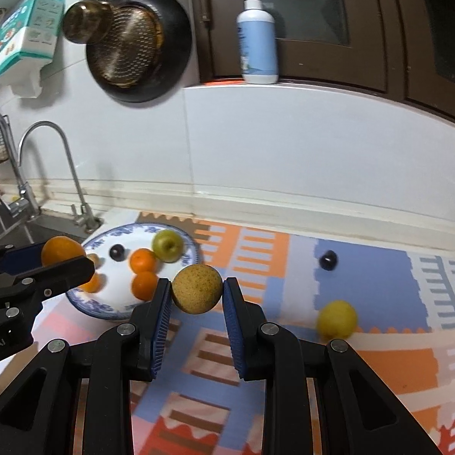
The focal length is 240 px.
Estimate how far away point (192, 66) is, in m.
0.370
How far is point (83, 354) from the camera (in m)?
0.066
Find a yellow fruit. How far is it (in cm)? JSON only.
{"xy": [336, 321], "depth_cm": 19.8}
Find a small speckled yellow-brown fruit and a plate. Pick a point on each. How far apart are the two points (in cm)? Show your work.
Small speckled yellow-brown fruit: pixel (198, 285), depth ≈ 10.7 cm
Plate: pixel (115, 302), depth ≈ 29.2 cm
Offset across the image ≈ 13.6 cm
Depth offset = 29.2 - 10.7 = 18.5 cm
Total distance = sqrt(offset across the image^2 + depth offset^2) = sqrt(13.6^2 + 18.5^2) = 23.0 cm
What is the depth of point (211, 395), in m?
0.185
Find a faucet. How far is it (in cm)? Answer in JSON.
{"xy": [92, 222], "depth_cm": 49.1}
